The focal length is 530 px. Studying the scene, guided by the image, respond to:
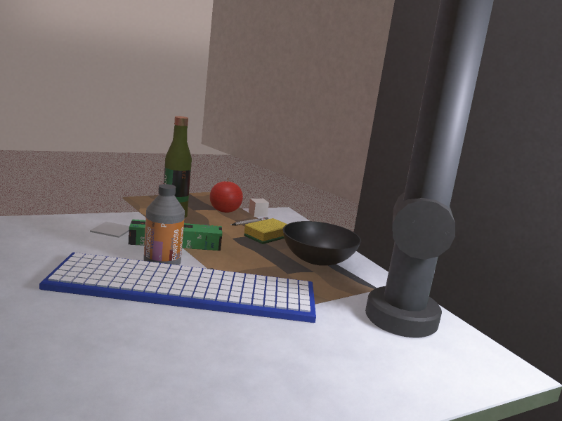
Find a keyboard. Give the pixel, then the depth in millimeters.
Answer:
(183, 287), 870 millimeters

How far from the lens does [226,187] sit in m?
1.29

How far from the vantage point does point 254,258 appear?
3.482 feet

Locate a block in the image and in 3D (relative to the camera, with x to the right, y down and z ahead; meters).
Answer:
[258,207], at (-0.055, -0.008, 1.315)

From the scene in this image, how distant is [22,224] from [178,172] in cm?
33.8

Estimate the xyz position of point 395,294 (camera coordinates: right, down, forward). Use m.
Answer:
(0.183, 0.134, 0.849)

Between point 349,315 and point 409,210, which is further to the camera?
point 349,315

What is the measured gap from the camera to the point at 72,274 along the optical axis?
2.814ft

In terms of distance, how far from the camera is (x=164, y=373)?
666mm

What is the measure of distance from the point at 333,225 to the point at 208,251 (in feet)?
0.92

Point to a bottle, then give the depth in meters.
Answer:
(164, 228), 0.938 meters

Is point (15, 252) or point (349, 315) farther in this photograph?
point (15, 252)

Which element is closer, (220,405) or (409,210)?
(220,405)

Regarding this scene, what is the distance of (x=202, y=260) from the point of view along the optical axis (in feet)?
3.34

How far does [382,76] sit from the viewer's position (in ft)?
4.77

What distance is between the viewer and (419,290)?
32.91 inches

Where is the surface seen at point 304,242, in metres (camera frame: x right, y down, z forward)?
(0.051, 0.069, 1.144)

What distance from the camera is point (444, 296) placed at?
1.28m

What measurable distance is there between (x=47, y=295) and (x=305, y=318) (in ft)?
1.32

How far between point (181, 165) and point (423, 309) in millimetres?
623
